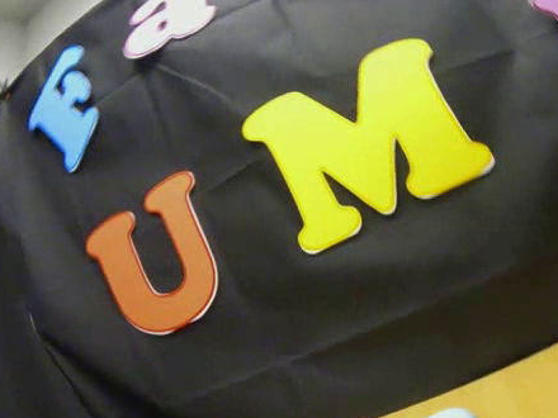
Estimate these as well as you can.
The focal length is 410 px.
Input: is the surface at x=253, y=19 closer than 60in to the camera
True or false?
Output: true
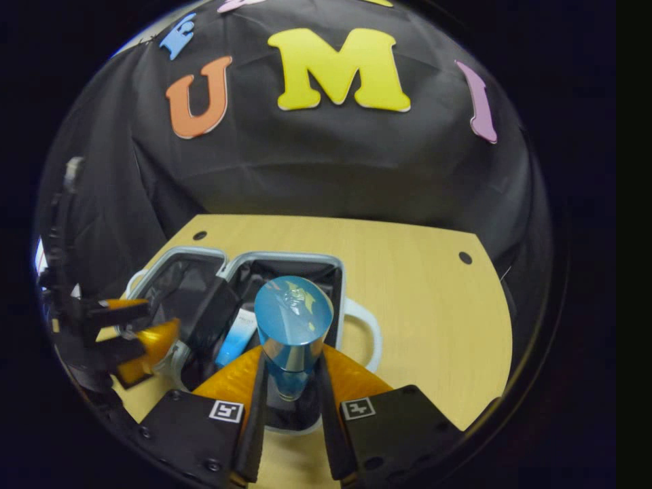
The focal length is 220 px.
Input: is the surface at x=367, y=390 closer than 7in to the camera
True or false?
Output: true
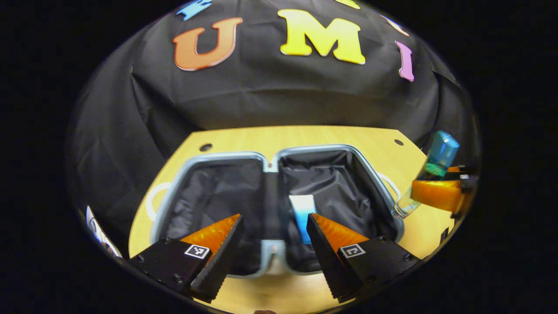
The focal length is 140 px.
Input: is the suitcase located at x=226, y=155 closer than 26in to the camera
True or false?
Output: true
